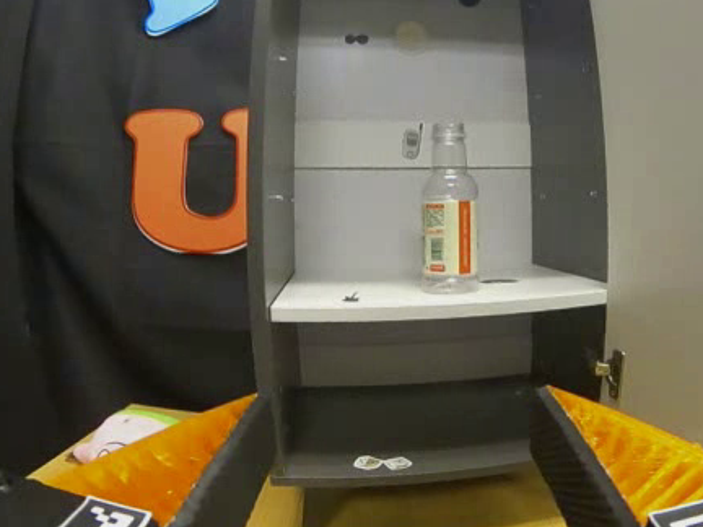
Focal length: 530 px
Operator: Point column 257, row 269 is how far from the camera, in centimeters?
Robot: 45.3 centimetres
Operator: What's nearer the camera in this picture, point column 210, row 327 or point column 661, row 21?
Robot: point column 661, row 21
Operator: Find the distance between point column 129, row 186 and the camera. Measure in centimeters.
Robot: 89.8 centimetres
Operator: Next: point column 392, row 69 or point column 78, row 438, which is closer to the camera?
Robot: point column 392, row 69
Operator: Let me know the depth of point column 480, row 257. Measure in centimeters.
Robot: 75.4 centimetres
